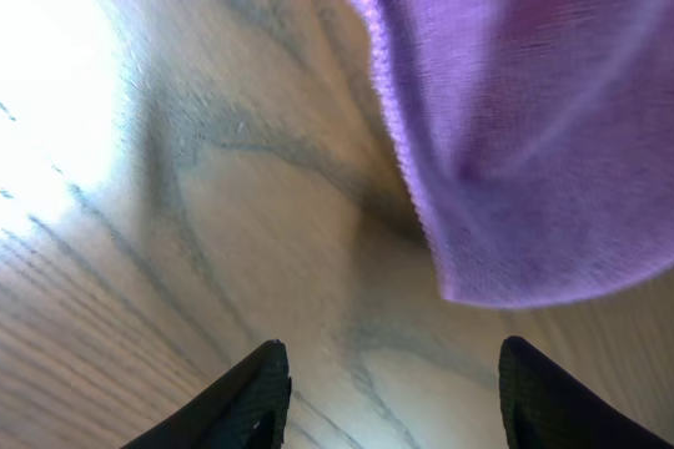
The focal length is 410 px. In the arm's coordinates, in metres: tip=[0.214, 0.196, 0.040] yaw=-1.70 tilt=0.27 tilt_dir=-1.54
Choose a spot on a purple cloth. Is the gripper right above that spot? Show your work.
Purple cloth: pixel (588, 112)
Where the gripper would land: (348, 268)
Gap right in the picture ≈ 0.084 m
Gap up in the picture ≈ 0.051 m
Picture right, in the arm's axes = (cos(yaw), sin(yaw)) = (cos(-1.70), sin(-1.70)) = (-0.129, -0.992)
Picture up, in the arm's axes = (-sin(yaw), cos(yaw)) = (0.992, -0.129)
Move = gap right × picture right + gap up × picture up = 0.084 × (-0.129, -0.992) + 0.051 × (0.992, -0.129) = (0.040, -0.090) m
Goal = tip + move = (0.214, 0.196) + (0.040, -0.090) = (0.254, 0.106) m
Length of the move = √(0.040² + (-0.090)²) = 0.098 m
Lined up (within 0.02 m)? 0.098 ≥ 0.02, so no
